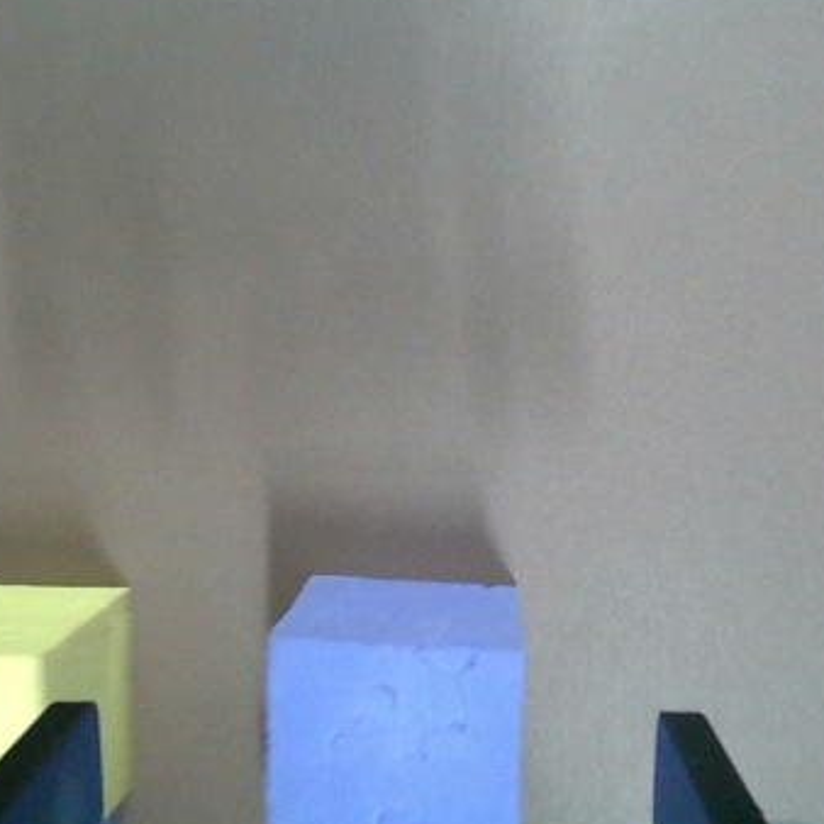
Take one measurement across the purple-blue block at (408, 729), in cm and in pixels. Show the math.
Real span ≈ 5.8 cm
Opposite edges: (270, 727), (521, 732)
Span in the image = √((521 − 270)² + (732 − 727)²) = 251 px
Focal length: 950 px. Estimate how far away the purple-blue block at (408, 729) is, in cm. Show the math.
Depth = focal length × real span / span in the image = 950 × 5.8 / 251 = 22.0 cm
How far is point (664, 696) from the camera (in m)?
0.280
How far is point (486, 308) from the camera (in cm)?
27.5
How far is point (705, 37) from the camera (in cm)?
26.7
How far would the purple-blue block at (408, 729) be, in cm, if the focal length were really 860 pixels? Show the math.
Depth = focal length × real span / span in the image = 860 × 5.8 / 251 = 19.9 cm
